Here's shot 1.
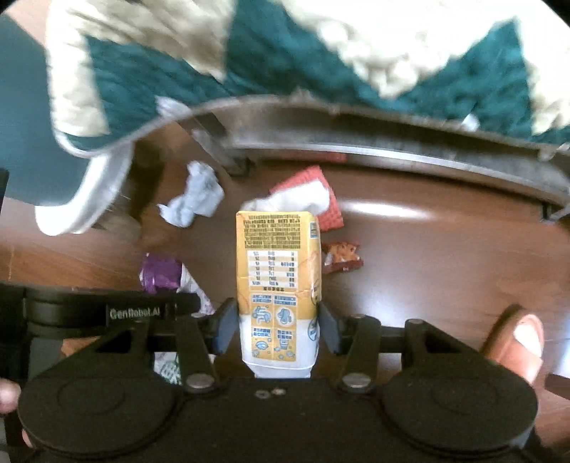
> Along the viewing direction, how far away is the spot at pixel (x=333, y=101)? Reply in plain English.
Roughly 19.5cm from the viewpoint.
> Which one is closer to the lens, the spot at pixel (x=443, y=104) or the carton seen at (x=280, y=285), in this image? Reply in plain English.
It's the carton seen at (x=280, y=285).
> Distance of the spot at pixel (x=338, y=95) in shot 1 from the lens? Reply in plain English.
Roughly 18.2cm from the viewpoint.
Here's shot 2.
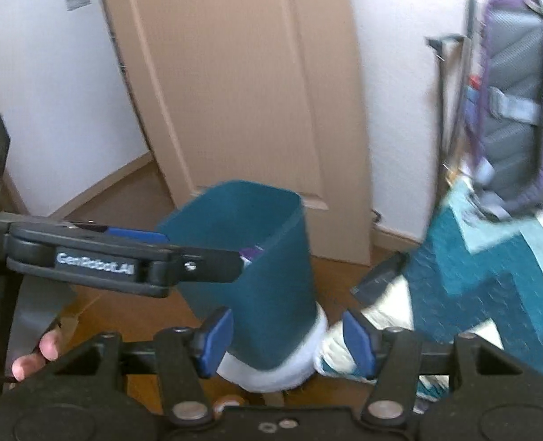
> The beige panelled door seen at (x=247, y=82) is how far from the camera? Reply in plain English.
85.5cm.
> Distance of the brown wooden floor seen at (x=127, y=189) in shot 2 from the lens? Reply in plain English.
210.9cm or so.
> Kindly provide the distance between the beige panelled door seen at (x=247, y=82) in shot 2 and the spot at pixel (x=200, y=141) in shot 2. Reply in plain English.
It's about 29.5cm.
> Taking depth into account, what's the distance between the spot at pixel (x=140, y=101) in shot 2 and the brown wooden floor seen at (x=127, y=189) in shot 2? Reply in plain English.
I get 116.0cm.
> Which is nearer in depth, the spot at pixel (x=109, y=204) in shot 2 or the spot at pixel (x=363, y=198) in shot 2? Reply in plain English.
The spot at pixel (x=363, y=198) in shot 2 is the nearer one.
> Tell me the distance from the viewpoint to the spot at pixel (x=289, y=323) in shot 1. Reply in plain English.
Roughly 12.8cm from the viewpoint.
